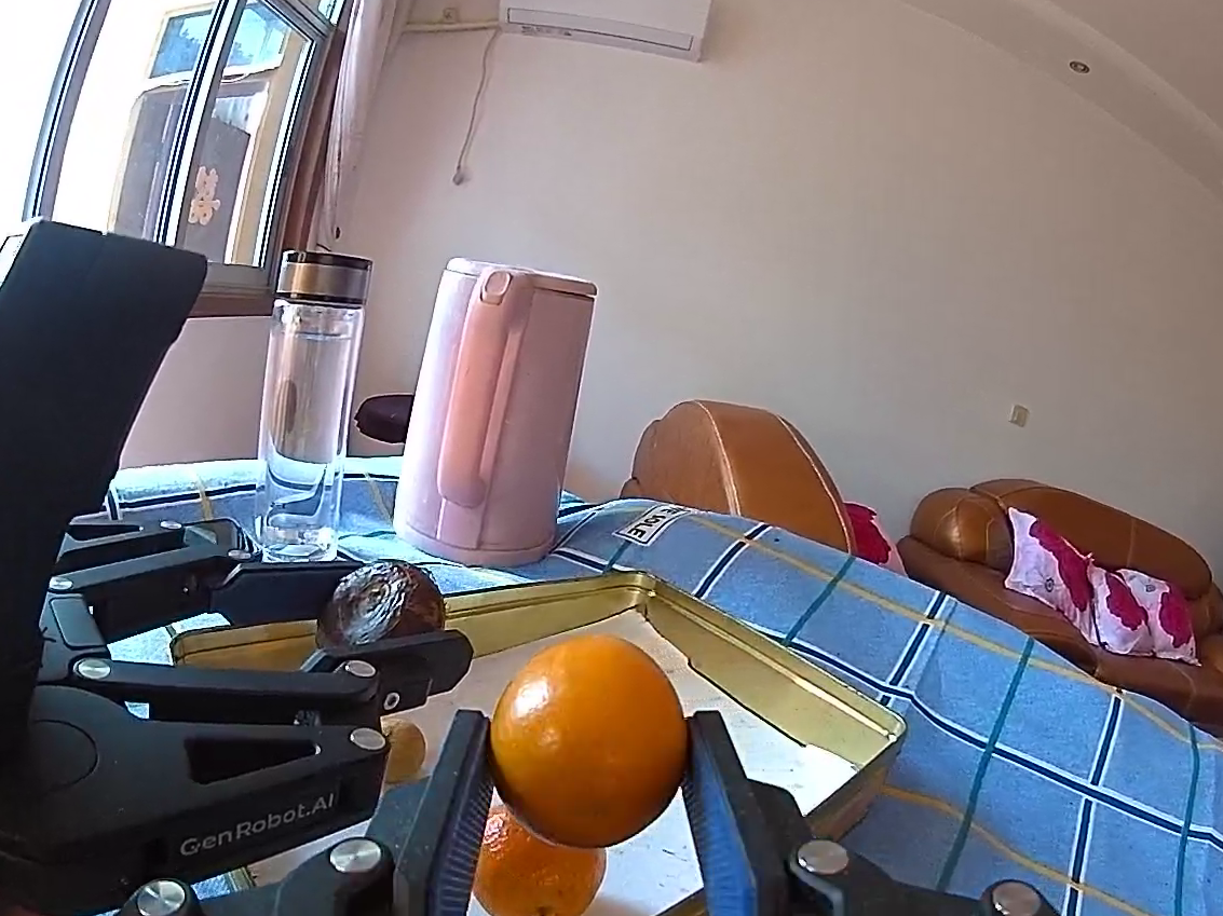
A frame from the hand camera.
Prompt: Who's closer to the camera, the orange located at (588, 733) or the pink jug?
Options: the pink jug | the orange
Response: the orange

Prompt: From the camera, how far is the brown fruit located at (385, 597)?
Options: 10.1 centimeters | 5.5 centimeters | 18.6 centimeters
Response: 18.6 centimeters

Prompt: How much jaw opening does the orange located at (588, 733) require?
Options: 1.8 centimeters | 6.8 centimeters | 13.2 centimeters | 3.5 centimeters
Response: 3.5 centimeters

